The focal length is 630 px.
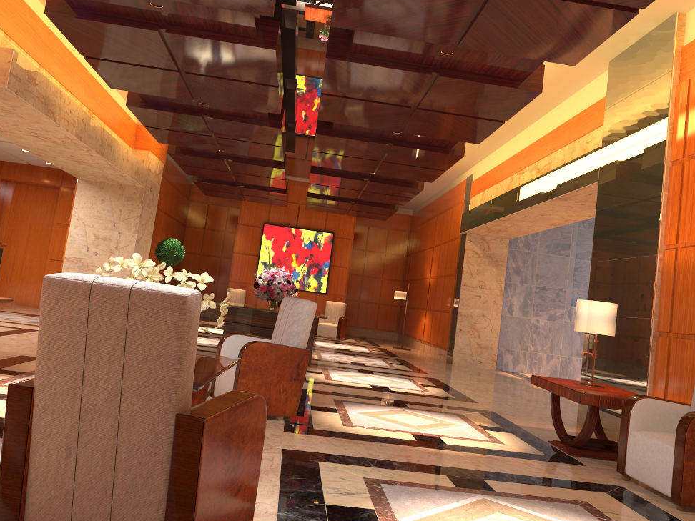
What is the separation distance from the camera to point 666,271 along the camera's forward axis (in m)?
5.81

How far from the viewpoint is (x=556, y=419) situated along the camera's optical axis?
18.6 ft

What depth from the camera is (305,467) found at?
3.76m

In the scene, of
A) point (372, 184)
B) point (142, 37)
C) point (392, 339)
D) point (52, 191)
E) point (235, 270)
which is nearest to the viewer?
point (142, 37)

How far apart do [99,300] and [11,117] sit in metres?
7.04

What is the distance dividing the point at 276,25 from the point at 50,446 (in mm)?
4840

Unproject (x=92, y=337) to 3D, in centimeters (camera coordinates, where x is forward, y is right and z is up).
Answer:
(208, -83, -25)

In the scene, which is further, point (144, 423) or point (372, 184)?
point (372, 184)

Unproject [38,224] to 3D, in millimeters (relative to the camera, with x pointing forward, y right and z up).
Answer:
(14091, -6864, 813)

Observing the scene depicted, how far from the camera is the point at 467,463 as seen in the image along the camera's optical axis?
14.4ft

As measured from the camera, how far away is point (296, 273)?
1747 centimetres

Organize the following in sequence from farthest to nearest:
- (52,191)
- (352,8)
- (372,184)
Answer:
(52,191)
(372,184)
(352,8)

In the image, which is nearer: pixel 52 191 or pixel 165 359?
pixel 165 359

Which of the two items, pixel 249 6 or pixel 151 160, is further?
pixel 151 160

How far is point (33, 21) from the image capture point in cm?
764

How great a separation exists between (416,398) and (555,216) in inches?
166

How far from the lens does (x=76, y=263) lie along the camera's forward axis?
1249 centimetres

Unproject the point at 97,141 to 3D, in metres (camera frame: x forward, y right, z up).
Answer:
(9.54, -3.78, 1.81)

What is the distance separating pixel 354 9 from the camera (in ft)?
16.2

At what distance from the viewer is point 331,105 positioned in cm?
750

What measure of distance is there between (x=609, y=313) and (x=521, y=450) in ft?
4.62

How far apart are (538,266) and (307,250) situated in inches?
261

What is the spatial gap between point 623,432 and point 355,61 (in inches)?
156
